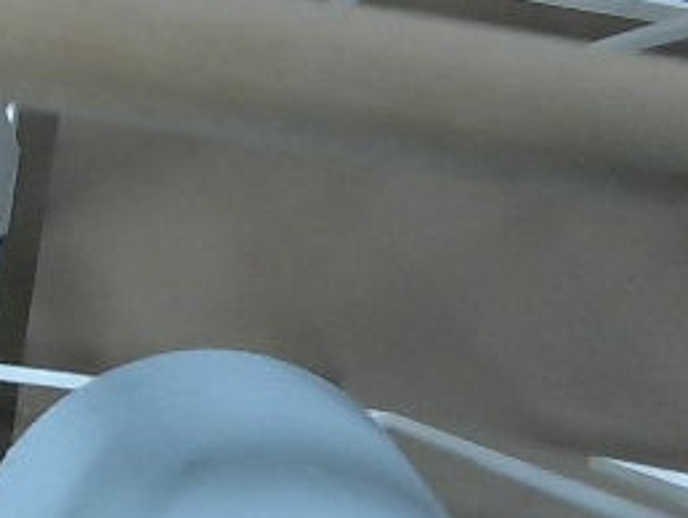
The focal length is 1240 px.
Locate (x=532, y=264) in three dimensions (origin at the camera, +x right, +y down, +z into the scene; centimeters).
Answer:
(4.2, 0.1, 28.8)

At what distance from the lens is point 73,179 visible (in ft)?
0.88

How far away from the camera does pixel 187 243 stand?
0.27 metres

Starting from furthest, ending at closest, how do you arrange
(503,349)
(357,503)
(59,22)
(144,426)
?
1. (503,349)
2. (144,426)
3. (357,503)
4. (59,22)

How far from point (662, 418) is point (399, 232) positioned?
0.240 feet

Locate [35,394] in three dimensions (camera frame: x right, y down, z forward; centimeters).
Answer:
(-6.7, 3.0, 26.3)

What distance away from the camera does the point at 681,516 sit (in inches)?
11.50

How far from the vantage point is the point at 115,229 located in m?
0.27

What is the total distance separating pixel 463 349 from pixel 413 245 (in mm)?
26

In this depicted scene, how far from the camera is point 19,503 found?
0.540ft

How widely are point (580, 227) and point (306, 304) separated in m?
0.07

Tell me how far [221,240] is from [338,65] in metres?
0.17

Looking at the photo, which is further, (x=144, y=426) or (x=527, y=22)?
(x=527, y=22)

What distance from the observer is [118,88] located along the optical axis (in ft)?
0.33

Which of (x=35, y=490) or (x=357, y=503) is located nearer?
(x=357, y=503)

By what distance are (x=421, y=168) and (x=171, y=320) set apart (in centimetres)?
17.1

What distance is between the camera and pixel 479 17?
287 mm

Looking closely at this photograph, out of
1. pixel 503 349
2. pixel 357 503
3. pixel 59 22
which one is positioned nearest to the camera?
pixel 59 22

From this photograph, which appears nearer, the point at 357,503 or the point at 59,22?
the point at 59,22

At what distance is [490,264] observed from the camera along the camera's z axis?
28.6 centimetres

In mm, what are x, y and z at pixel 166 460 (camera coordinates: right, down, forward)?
(-21, 24, 145)

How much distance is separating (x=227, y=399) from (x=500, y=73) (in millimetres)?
75

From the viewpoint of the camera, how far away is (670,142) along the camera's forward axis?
0.354 ft
